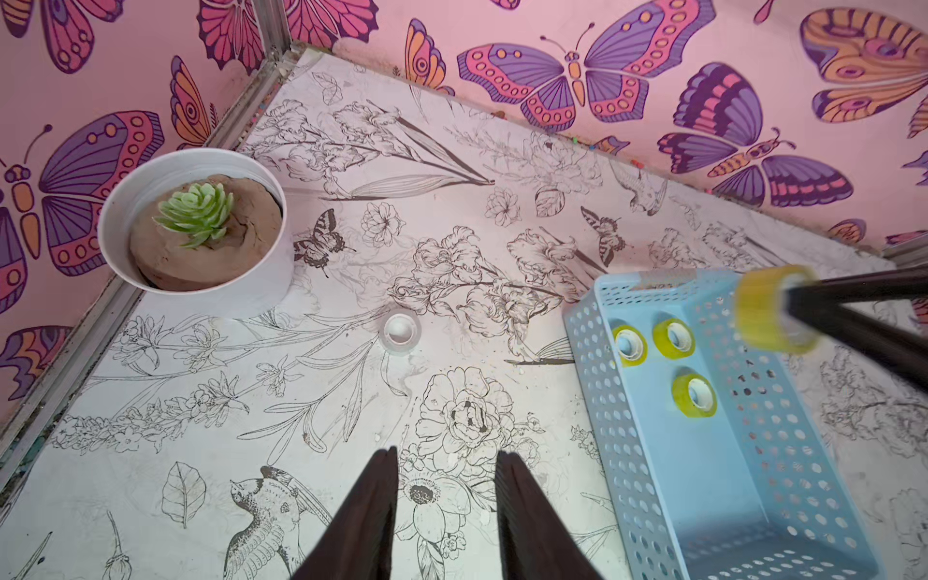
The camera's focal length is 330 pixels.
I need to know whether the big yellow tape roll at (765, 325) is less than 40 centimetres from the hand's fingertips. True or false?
True.
